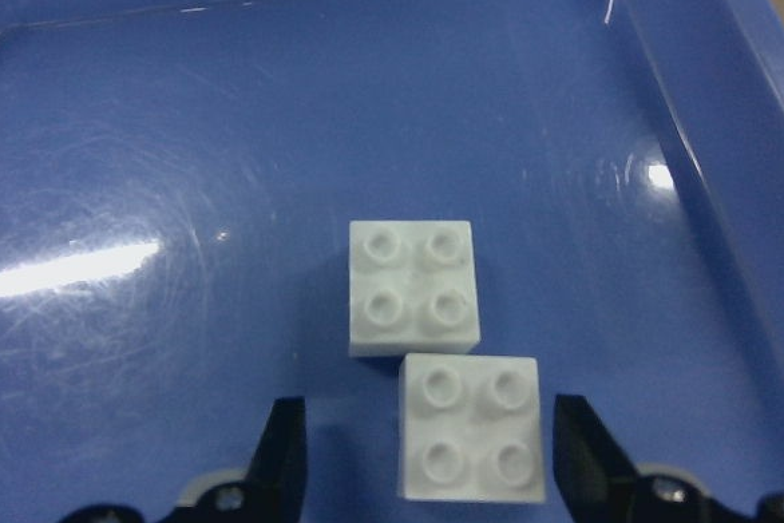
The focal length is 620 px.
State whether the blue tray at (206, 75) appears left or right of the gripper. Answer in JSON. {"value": "left"}
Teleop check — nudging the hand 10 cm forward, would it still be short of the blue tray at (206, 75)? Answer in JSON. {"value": false}
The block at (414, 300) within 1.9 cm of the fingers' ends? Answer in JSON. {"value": false}
